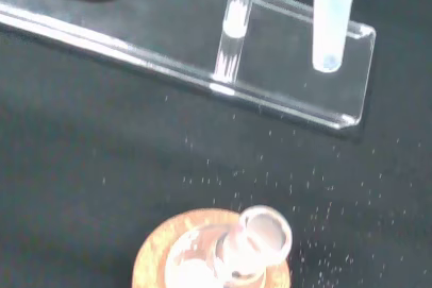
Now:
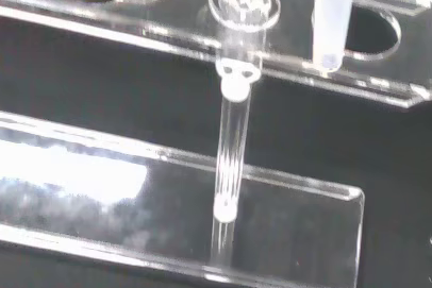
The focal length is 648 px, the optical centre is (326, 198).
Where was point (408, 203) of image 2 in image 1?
[417, 49]
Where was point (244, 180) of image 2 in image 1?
[255, 3]
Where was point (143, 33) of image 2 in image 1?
out of view
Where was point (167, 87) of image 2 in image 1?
out of view
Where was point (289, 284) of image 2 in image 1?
[295, 104]
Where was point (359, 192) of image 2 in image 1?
[370, 31]
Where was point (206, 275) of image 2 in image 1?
[212, 85]
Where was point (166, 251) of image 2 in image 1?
[172, 55]
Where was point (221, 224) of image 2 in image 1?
[230, 40]
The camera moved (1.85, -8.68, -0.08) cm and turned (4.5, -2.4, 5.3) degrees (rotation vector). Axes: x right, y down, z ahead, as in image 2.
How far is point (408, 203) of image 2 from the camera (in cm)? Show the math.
In image 1: (417, 49)
Lens distortion: small
Without the rotation = (417, 49) rotated by (-4.5, 2.4, -5.3) degrees = (431, 92)
Parallax in y = 92 - 203 = -111 px
Pixels from centre = 92 - 198 = -106 px
Depth = (focal length · move down - pixels from centre · move ahead) / parallax = (648 · (-8.68) - (-106) · (-0.08)) / (-111) = (-5624.64 - 8.48) / (-111) = -5633.12 / (-111) = 50.7 cm
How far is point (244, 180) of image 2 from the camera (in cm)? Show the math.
In image 1: (255, 3)
Lens distortion: small
Without the rotation = (255, 3) rotated by (-4.5, 2.4, -5.3) degrees = (269, 64)
Parallax in y = 64 - 180 = -116 px
Pixels from centre = 64 - 198 = -134 px
Depth = (focal length · move down - pixels from centre · move ahead) / parallax = (648 · (-8.68) - (-134) · (-0.08)) / (-116) = (-5624.64 - 10.72) / (-116) = -5635.36 / (-116) = 48.6 cm
